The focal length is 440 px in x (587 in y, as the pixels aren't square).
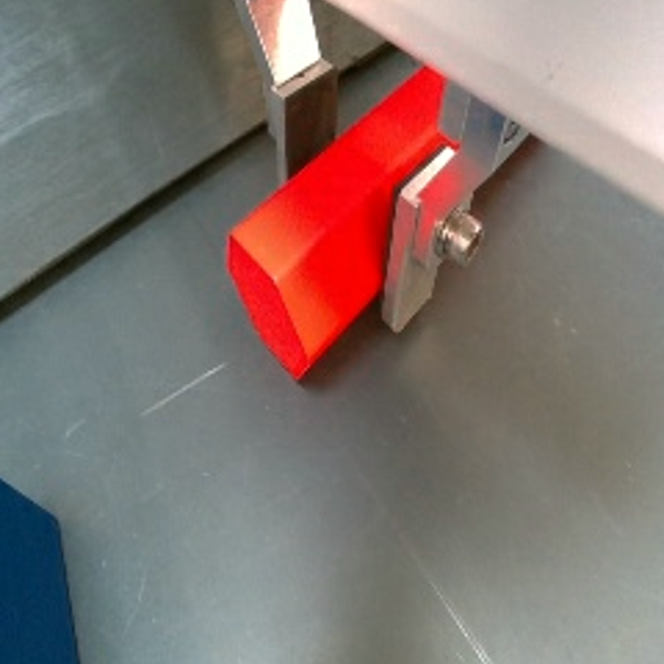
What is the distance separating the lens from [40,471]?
0.134 metres

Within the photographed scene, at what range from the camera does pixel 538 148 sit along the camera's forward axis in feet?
0.606

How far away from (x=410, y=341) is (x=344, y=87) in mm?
118

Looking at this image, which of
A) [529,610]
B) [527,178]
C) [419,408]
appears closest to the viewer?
[529,610]

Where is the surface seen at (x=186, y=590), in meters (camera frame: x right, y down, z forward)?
(-0.039, 0.053, 0.115)

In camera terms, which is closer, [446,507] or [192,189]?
[446,507]

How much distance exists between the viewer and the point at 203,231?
6.98 inches

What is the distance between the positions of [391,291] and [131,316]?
9.7cm

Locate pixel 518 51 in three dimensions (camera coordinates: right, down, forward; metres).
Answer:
(0.027, -0.031, 0.064)

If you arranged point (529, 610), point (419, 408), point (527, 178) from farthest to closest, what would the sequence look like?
point (527, 178), point (419, 408), point (529, 610)

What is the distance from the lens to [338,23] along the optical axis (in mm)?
204

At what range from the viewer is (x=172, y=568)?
4.65 inches

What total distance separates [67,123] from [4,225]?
0.037 meters

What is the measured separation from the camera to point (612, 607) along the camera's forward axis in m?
0.107

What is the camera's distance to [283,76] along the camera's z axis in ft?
0.436

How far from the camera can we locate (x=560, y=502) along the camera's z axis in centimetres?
11.9

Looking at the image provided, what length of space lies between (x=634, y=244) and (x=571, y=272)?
2.7 cm

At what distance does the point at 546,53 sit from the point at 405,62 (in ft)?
0.579

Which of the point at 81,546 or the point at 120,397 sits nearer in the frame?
the point at 81,546

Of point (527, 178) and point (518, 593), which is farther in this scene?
point (527, 178)

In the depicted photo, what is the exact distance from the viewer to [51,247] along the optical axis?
0.163 meters

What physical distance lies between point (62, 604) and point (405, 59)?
0.730ft

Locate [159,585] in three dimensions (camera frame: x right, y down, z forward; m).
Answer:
(-0.047, 0.052, 0.116)
